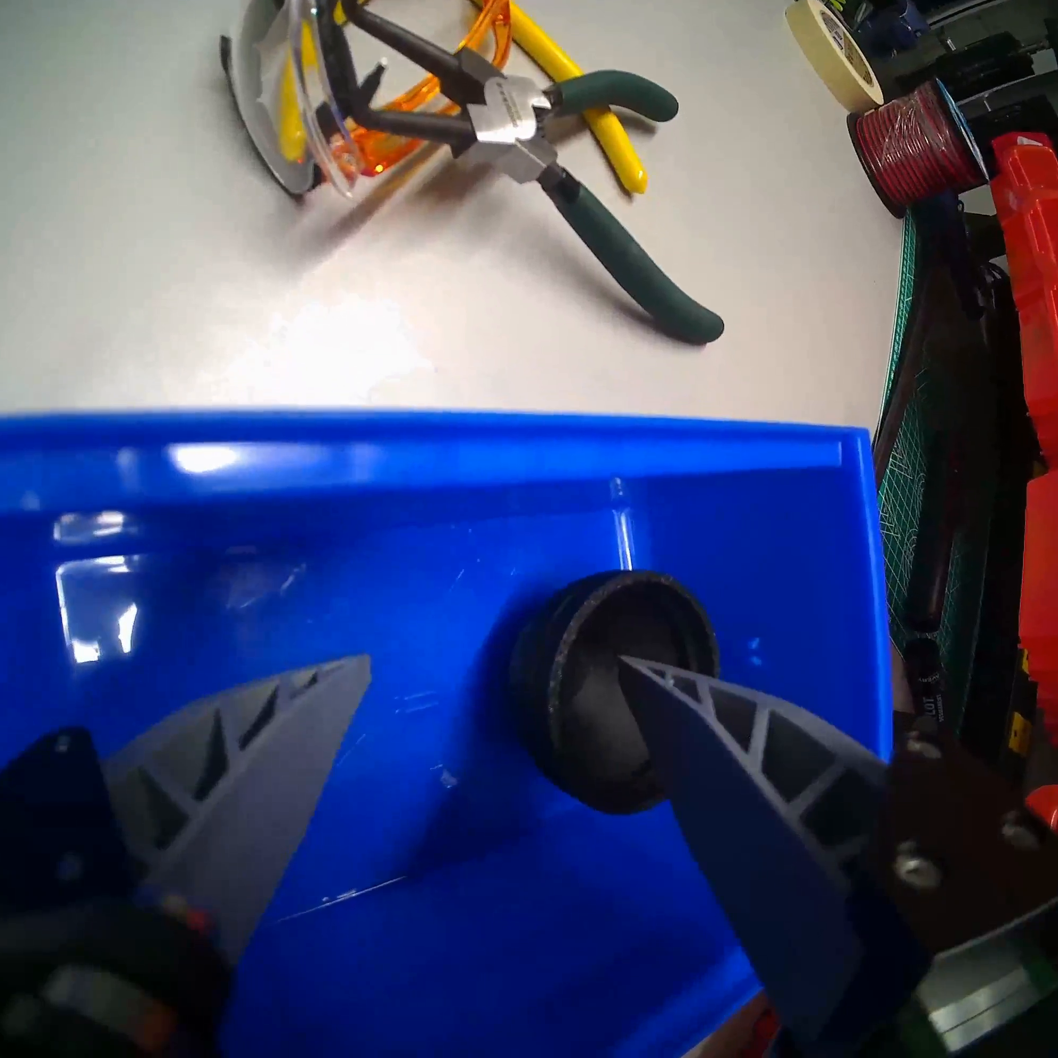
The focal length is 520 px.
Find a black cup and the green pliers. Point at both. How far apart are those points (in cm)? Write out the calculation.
Black cup: pixel (589, 649), depth: about 14.1 cm
Green pliers: pixel (593, 216), depth: about 14.5 cm
Difference across the image: about 12.4 cm
Depth difference = 14.5 - 14.1 = 0.4 cm
Straight-line distance = sqrt(difference across the image^2 + depth difference^2) = sqrt(12.4^2 + 0.4^2) = 12.4 cm
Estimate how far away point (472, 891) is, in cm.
12.4
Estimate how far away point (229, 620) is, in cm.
11.0
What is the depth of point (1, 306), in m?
0.089
